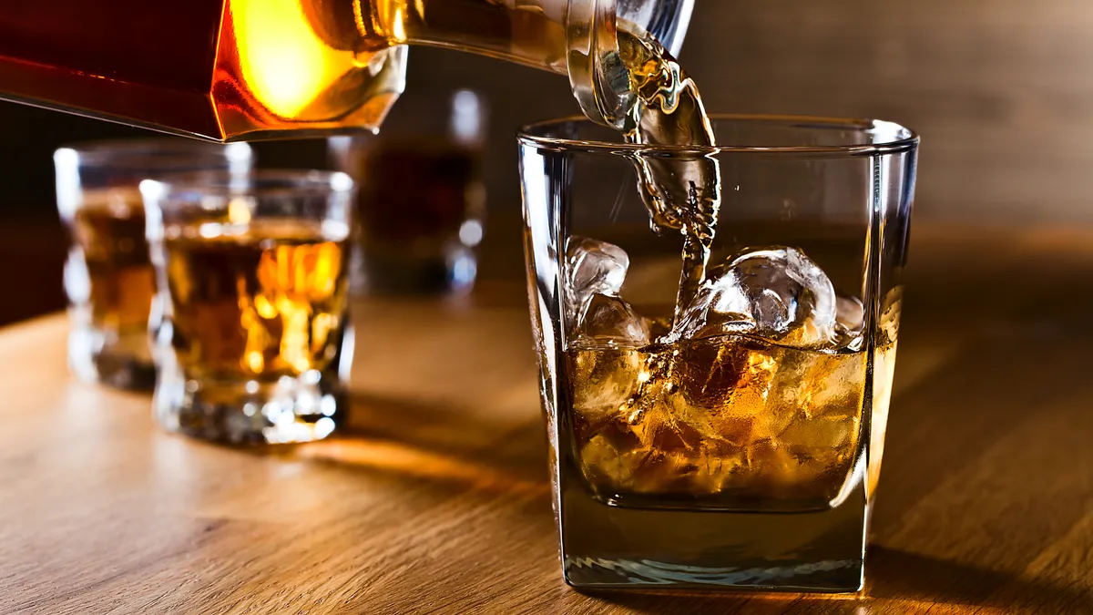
the glass of amber liquid located at column 717, row 346 span across: 75 millimeters
longest extent of the thick glass base located at column 712, row 548: 64 millimeters
the large ice cube located at column 765, row 300 depth from viewpoint: 404 millimeters
depth at the thick glass base located at column 712, row 548: 411 millimeters
